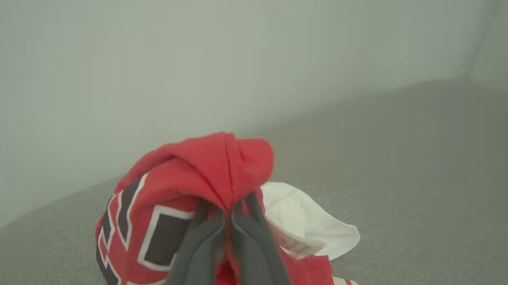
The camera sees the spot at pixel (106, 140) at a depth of 432 mm.
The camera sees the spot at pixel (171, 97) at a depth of 468 mm.
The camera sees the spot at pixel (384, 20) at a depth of 706 mm.
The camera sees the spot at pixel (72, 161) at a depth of 412 mm.
